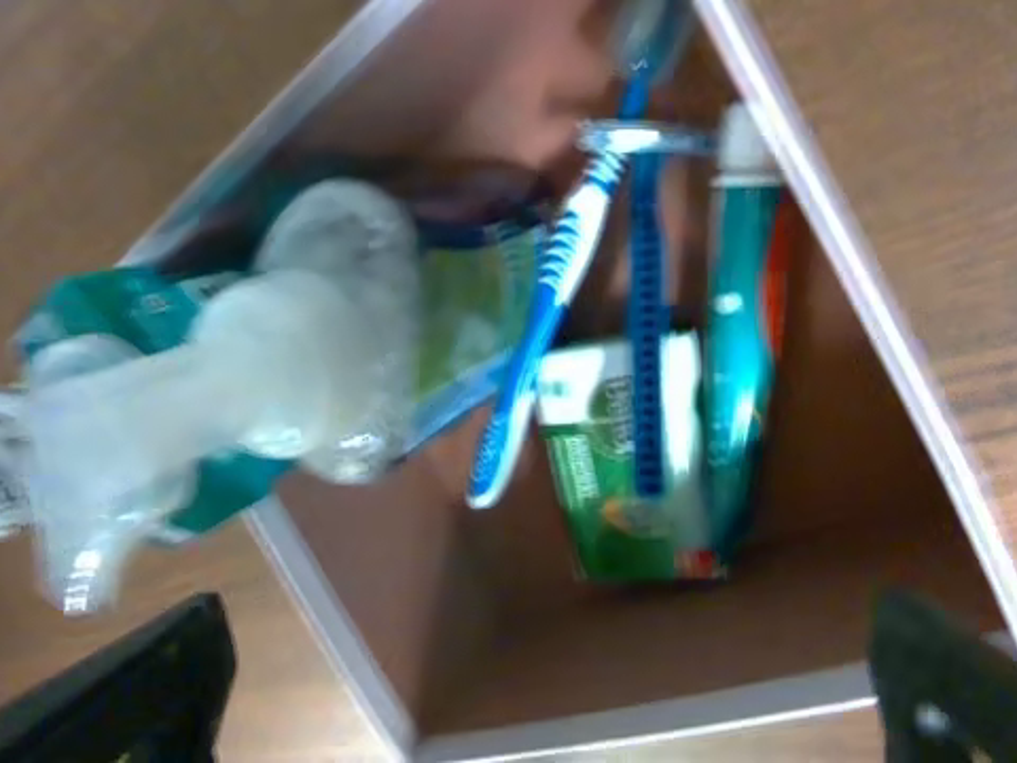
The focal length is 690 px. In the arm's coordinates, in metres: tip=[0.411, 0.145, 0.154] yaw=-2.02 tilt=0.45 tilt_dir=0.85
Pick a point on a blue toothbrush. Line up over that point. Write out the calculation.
Blue toothbrush: pixel (532, 340)
Spot straight below the gripper: (721, 368)
Gap right in the image ≈ -0.062 m
Gap up in the image ≈ 0.004 m
Image right, in the arm's axes = (cos(yaw), sin(yaw)) = (cos(-2.02), sin(-2.02)) = (-0.434, -0.901)
Image up, in the arm's axes = (-sin(yaw), cos(yaw)) = (0.901, -0.434)
Move = gap right * image right + gap up * image up = -0.062 * (-0.434, -0.901) + 0.004 * (0.901, -0.434) = (0.031, 0.054) m
New position = tip + move = (0.411, 0.145) + (0.031, 0.054) = (0.442, 0.199) m
Length of the move = sqrt(0.031^2 + 0.054^2) = 0.062 m
Lined up already (within 0.02 m)? 0.062 >= 0.02, so no
